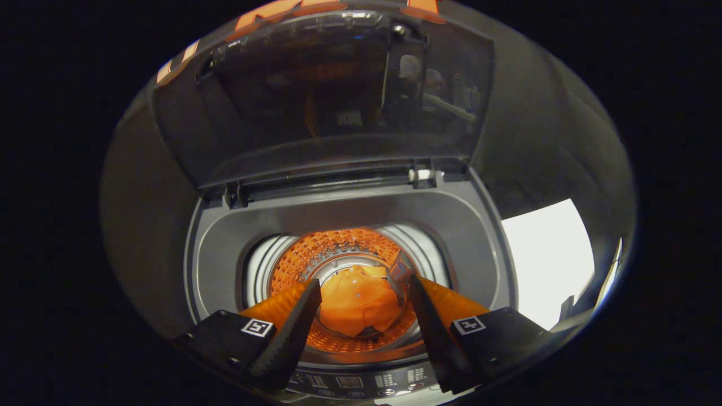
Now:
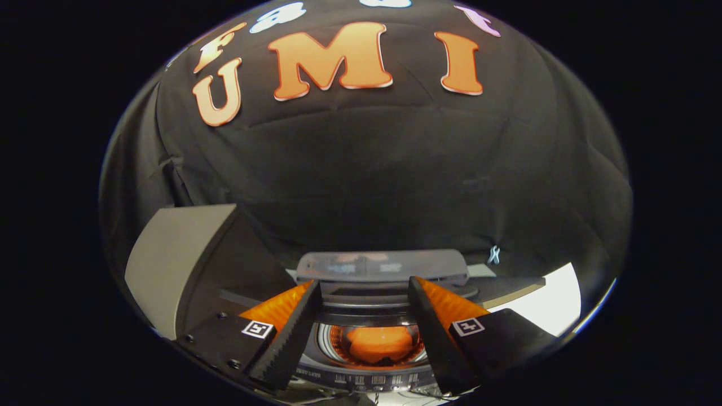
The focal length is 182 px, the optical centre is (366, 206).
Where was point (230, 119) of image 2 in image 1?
out of view
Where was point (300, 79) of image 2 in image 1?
out of view
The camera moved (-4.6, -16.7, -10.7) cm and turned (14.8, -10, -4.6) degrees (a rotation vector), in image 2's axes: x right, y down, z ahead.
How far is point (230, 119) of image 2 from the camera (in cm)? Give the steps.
Same point in image 1: out of view, so can't triangulate
Depth by eye ≈ 47.5 cm
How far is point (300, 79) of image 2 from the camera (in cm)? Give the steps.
Same point in image 1: out of view, so can't triangulate
Depth by eye ≈ 41.9 cm
